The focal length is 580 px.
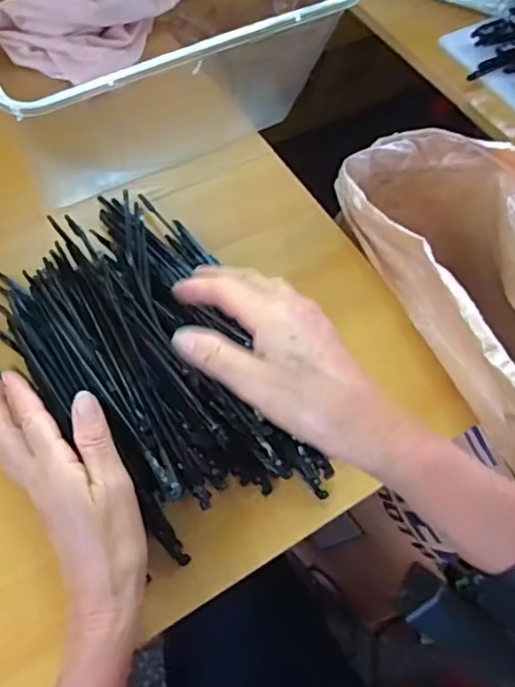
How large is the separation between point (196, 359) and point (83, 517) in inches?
4.31

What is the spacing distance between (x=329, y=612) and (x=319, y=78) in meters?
0.880

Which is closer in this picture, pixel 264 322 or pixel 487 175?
pixel 264 322

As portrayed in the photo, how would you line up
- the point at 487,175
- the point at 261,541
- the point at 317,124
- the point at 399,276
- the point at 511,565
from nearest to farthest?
the point at 511,565 < the point at 261,541 < the point at 399,276 < the point at 487,175 < the point at 317,124

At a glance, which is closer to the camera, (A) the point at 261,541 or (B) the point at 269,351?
(B) the point at 269,351

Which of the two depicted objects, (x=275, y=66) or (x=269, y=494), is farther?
(x=275, y=66)

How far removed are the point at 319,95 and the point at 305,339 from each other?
0.890 meters

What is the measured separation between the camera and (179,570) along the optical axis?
0.375m

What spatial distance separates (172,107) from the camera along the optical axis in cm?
57.7

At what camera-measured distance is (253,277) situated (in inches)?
14.20

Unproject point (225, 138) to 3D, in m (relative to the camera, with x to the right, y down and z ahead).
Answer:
(-0.035, -0.203, 0.561)

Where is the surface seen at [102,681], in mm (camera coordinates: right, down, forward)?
(-83, 175, 297)

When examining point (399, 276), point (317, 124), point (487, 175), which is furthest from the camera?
point (317, 124)

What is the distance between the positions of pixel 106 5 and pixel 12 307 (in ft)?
1.088

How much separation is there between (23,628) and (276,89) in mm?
492

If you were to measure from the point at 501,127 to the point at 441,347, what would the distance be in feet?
1.188

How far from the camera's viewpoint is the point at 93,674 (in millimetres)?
295

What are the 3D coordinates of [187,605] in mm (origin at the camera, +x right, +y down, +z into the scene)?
(-47, 163, 366)

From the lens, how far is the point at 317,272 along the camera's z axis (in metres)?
0.531

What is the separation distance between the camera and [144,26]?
0.590 metres

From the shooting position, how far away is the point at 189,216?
0.548 m

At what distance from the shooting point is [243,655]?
0.532 m

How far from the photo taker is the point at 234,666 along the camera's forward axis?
52.8 cm
